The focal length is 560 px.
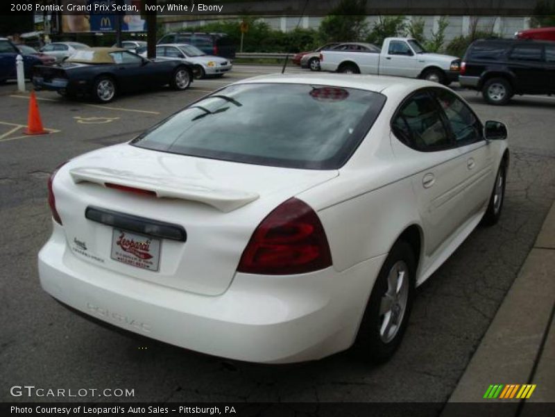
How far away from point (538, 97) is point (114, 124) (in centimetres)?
1309

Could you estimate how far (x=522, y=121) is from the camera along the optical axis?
41.2ft

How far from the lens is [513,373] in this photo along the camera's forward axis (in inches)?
120

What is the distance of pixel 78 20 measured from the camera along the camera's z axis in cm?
5328

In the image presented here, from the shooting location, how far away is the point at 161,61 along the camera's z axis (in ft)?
55.8

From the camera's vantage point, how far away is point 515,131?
36.9 feet

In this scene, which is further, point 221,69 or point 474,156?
point 221,69

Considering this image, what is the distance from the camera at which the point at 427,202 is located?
3.36 m

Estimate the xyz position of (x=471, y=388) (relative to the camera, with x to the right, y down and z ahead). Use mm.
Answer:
(1007, 931, 2914)

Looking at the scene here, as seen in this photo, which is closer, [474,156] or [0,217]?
[474,156]

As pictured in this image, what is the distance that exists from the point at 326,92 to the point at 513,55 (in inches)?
517

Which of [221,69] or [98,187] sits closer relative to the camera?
[98,187]

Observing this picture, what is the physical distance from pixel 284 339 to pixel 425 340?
1.35m

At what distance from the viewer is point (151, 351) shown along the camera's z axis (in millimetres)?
3236

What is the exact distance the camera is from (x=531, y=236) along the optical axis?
5203 mm

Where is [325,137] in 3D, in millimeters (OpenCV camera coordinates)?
(264, -394, 3113)

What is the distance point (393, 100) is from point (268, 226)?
1.47 m

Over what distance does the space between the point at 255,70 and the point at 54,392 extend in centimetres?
2645

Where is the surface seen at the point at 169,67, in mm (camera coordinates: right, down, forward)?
(-3258, -4264, 16953)

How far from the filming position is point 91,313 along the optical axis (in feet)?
9.02

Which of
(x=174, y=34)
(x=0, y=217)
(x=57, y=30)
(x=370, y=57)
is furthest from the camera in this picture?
(x=57, y=30)

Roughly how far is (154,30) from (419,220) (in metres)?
20.4

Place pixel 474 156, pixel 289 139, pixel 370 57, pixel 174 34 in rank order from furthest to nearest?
pixel 174 34, pixel 370 57, pixel 474 156, pixel 289 139
